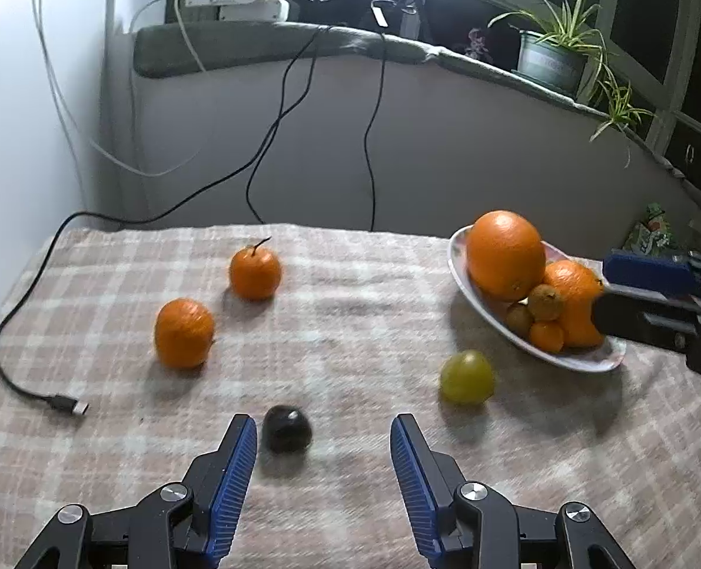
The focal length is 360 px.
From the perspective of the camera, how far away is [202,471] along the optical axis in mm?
79

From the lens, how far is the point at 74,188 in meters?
0.345

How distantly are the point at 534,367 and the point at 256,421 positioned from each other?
20.2 centimetres

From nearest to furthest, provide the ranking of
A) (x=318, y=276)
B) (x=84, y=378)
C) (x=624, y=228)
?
(x=84, y=378) < (x=318, y=276) < (x=624, y=228)

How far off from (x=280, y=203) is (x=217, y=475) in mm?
546

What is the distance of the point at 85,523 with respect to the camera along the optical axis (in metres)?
0.050

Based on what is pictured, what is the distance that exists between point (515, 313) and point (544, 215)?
580 mm

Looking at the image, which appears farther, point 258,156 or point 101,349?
point 258,156

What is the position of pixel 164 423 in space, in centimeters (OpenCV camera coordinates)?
(-9.6, 7.0, 15.9)

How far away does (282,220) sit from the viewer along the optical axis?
607 millimetres

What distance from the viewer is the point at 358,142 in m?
0.546

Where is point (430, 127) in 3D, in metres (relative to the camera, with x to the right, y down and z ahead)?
(0.133, -0.260, 0.549)

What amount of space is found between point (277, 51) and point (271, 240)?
1.043 feet

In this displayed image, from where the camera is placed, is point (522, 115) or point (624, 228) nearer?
point (522, 115)

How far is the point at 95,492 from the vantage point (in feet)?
0.388

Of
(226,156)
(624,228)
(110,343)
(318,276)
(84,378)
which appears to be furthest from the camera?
(624,228)

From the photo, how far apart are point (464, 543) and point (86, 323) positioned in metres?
0.250

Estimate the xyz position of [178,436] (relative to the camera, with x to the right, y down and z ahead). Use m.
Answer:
(-0.087, 0.075, 0.156)

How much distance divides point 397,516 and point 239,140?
0.521m

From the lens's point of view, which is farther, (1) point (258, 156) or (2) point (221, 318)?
(1) point (258, 156)

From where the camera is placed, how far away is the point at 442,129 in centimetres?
55.5

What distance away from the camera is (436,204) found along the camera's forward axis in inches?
25.57

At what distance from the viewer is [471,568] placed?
0.050m
